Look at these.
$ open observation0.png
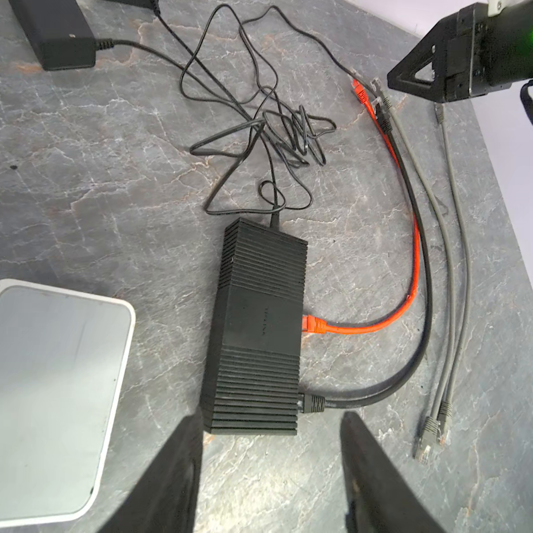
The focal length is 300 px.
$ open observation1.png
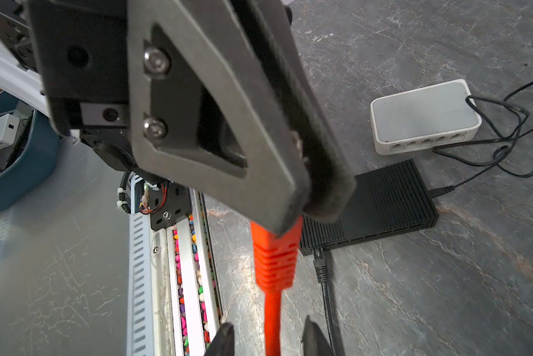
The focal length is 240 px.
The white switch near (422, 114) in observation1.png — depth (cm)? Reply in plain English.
I'd estimate 28cm.
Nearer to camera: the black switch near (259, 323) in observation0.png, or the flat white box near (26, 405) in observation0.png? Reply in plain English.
Should be the flat white box.
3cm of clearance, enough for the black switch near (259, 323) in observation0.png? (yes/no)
no
